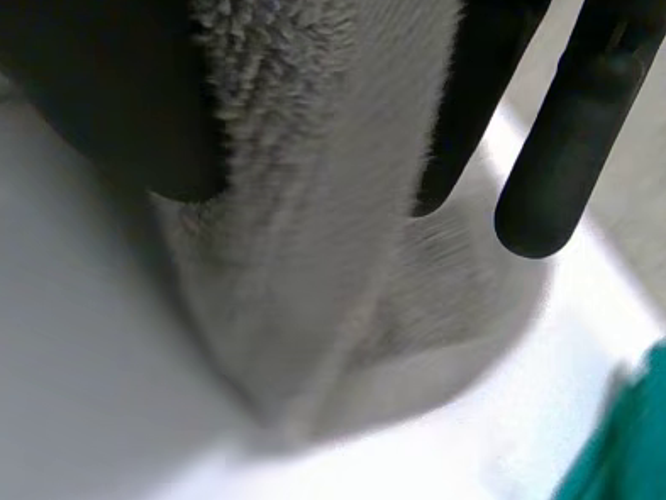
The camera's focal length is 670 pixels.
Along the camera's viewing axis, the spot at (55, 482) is 118 millimeters out.
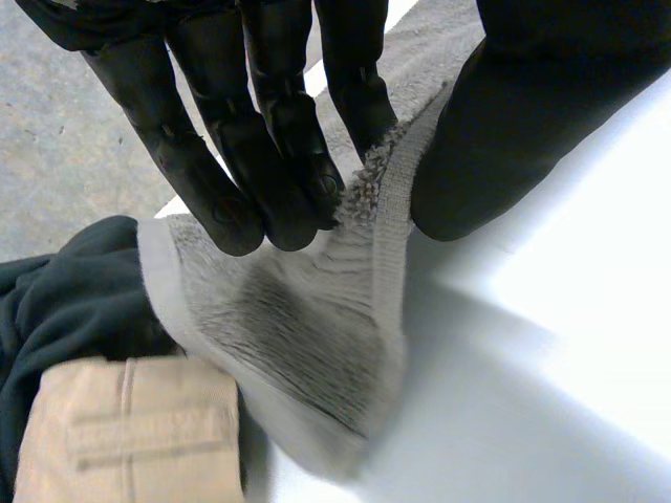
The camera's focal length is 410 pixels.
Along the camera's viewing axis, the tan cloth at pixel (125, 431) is 134 millimeters out.
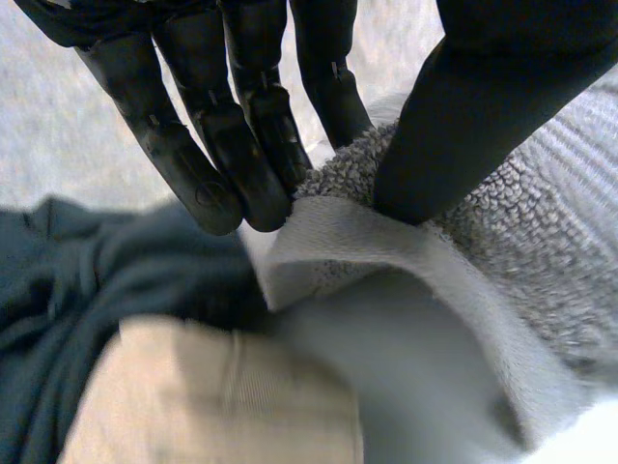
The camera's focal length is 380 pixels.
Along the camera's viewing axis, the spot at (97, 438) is 113 millimeters out.
